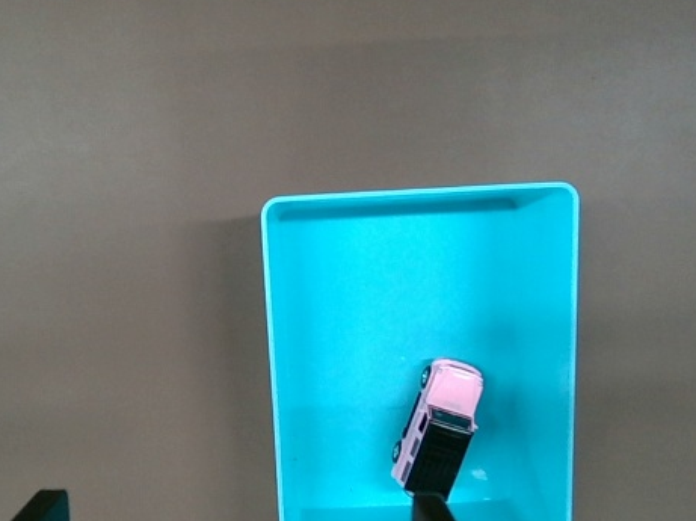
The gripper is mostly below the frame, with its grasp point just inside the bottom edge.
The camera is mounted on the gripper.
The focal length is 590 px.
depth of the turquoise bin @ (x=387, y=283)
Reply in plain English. The distance between the lens and the turquoise bin is 55.3 centimetres.
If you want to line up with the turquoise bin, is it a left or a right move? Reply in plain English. Compared with the jaws, the turquoise bin is off to the right.
